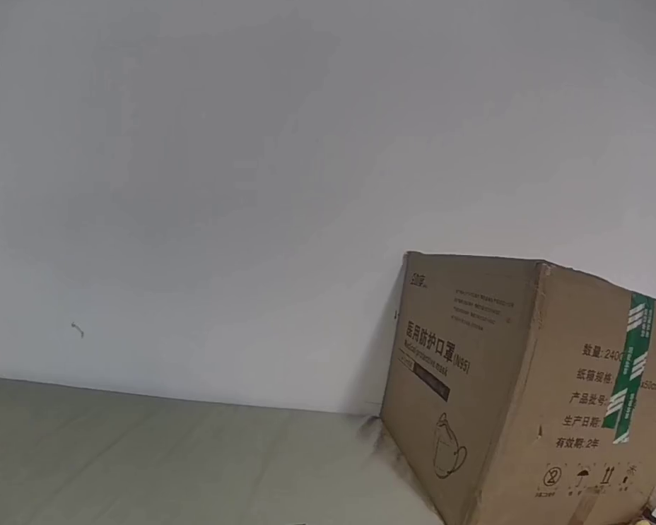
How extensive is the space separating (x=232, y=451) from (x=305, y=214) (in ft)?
2.122

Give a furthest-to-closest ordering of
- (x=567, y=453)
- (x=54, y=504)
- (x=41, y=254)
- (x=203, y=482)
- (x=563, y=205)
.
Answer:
1. (x=563, y=205)
2. (x=41, y=254)
3. (x=203, y=482)
4. (x=567, y=453)
5. (x=54, y=504)

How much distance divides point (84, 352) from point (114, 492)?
596 mm

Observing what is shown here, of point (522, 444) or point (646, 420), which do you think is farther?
point (646, 420)

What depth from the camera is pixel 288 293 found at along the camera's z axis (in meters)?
1.111

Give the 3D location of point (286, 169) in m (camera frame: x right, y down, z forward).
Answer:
(-0.110, -0.258, 1.102)

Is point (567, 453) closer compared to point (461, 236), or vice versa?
point (567, 453)

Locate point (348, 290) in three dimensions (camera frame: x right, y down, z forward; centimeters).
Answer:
(5.9, 7.7, 114.0)

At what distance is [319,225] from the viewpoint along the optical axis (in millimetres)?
1121

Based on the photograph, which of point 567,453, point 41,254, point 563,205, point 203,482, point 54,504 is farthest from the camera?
point 563,205

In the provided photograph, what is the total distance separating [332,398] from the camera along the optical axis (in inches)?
44.81

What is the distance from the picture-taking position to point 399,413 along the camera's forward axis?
0.998 meters

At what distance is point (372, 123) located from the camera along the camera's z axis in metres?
1.134

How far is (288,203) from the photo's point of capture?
3.626 ft

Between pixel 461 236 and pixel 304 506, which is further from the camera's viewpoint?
pixel 461 236

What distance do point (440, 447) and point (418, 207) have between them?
0.682 metres

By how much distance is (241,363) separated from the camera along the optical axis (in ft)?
3.582

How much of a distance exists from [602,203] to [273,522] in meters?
1.450

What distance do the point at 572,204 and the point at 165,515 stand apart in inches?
57.31

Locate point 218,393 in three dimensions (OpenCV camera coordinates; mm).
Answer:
(-317, 368, 1080)

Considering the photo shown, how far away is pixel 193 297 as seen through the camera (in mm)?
1067

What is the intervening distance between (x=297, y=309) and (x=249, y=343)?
0.542 feet

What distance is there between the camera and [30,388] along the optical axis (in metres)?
0.891
